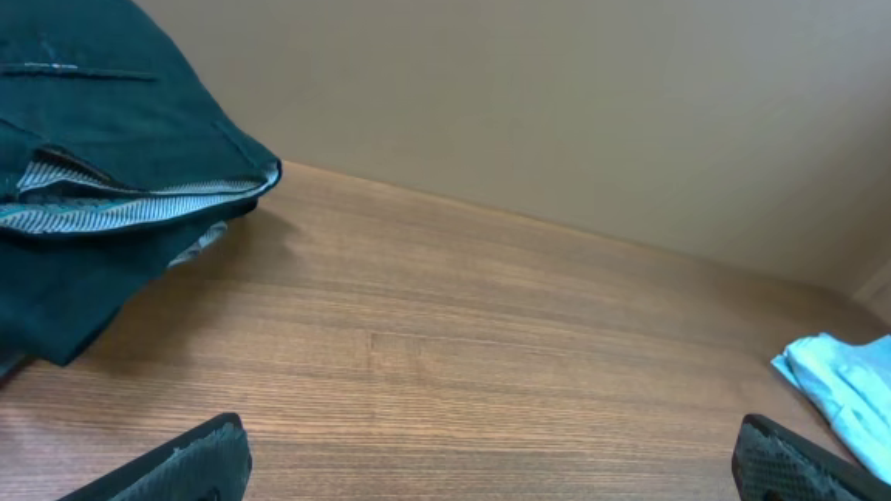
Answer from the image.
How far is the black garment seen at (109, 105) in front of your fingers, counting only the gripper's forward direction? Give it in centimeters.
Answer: Approximately 23.9 centimeters
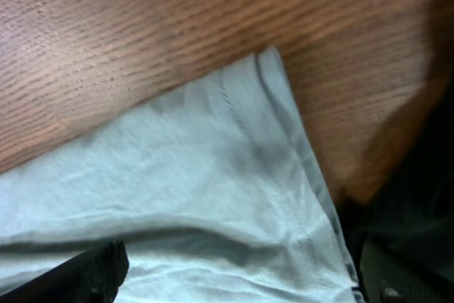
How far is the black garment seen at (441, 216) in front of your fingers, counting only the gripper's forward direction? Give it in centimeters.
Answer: Approximately 2.2 centimeters
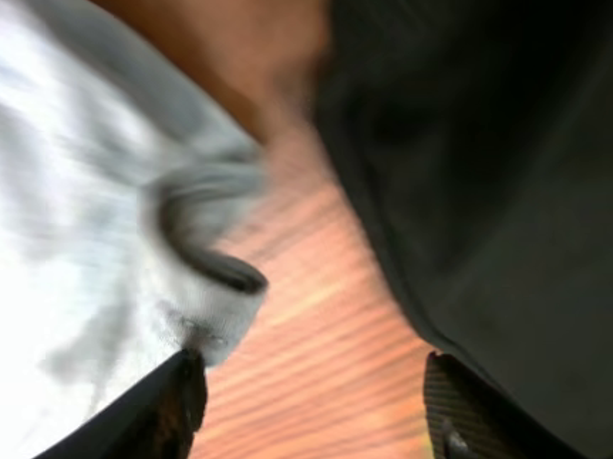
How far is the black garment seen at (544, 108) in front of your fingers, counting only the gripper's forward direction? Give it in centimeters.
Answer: Approximately 3.5 centimeters
